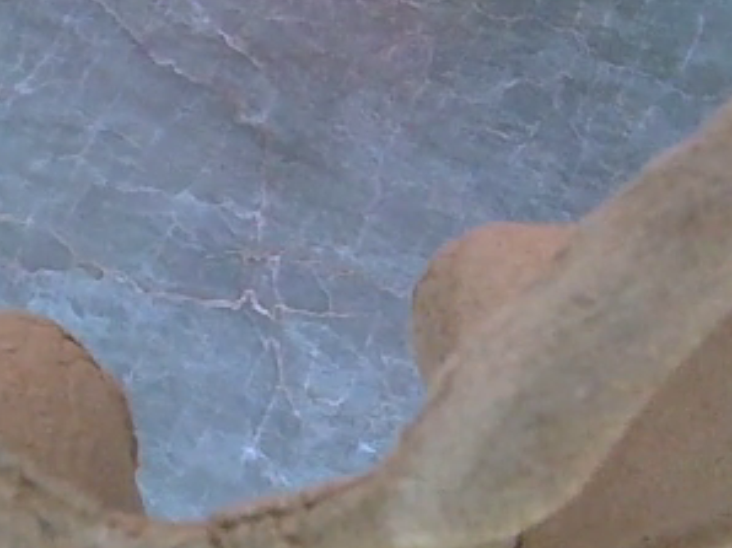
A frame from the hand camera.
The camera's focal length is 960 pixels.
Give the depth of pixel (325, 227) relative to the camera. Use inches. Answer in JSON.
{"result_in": 13.4}
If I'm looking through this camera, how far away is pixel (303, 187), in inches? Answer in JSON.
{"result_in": 13.6}
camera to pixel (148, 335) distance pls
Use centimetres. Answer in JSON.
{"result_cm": 33.8}
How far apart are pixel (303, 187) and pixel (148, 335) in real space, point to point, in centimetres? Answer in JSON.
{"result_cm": 7.6}
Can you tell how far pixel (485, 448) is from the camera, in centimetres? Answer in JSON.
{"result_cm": 6.9}
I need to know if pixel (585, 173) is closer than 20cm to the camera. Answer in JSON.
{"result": false}
